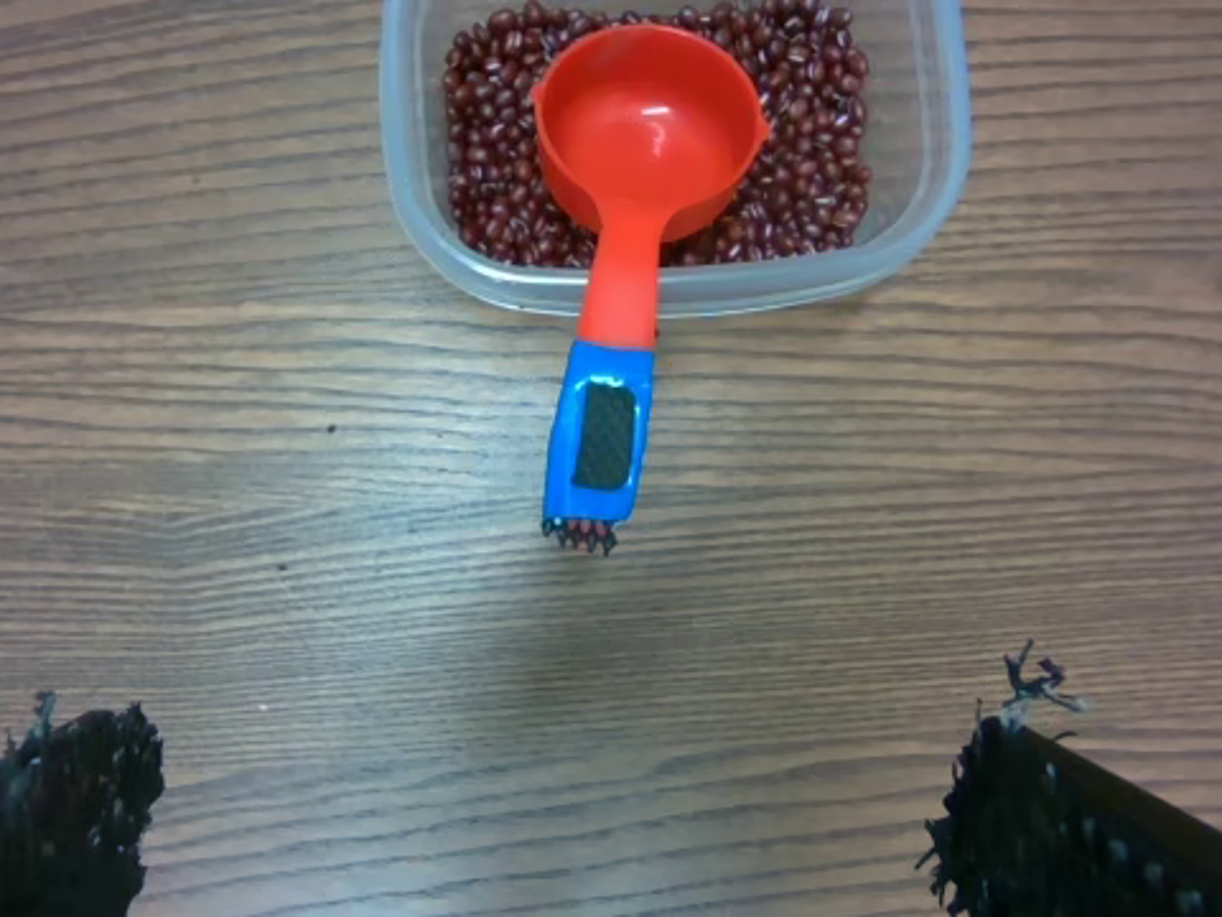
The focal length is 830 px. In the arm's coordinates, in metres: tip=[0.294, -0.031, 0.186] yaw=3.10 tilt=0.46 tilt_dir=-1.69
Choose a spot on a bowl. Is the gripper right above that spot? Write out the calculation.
Bowl: pixel (907, 54)
Where the gripper would land: (543, 570)
Gap right in the picture: about 0.104 m
Gap up in the picture: about 0.155 m
Picture right, in the arm's axes = (cos(yaw), sin(yaw)) = (cos(3.10), sin(3.10)) = (-0.999, 0.042)
Picture up, in the arm's axes = (-sin(yaw), cos(yaw)) = (-0.042, -0.999)
Move = gap right * picture right + gap up * picture up = 0.104 * (-0.999, 0.042) + 0.155 * (-0.042, -0.999) = (-0.110, -0.150) m
Goal = tip + move = (0.294, -0.031) + (-0.110, -0.150) = (0.184, -0.181) m
Distance to move = sqrt((-0.110)^2 + (-0.150)^2) = 0.186 m
Lined up (within 0.02 m)? 0.186 >= 0.02, so no
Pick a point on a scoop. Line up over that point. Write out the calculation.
Scoop: pixel (653, 128)
Where the gripper would land: (543, 570)
Gap right in the picture: about 0.033 m
Gap up in the picture: about 0.142 m
Picture right, in the arm's axes = (cos(yaw), sin(yaw)) = (cos(3.10), sin(3.10)) = (-0.999, 0.042)
Picture up, in the arm's axes = (-sin(yaw), cos(yaw)) = (-0.042, -0.999)
Move = gap right * picture right + gap up * picture up = 0.033 * (-0.999, 0.042) + 0.142 * (-0.042, -0.999) = (-0.039, -0.140) m
Goal = tip + move = (0.294, -0.031) + (-0.039, -0.140) = (0.255, -0.171) m
Distance to move = sqrt((-0.039)^2 + (-0.140)^2) = 0.145 m
Lined up before moving (within 0.02 m)? 0.145 >= 0.02, so no
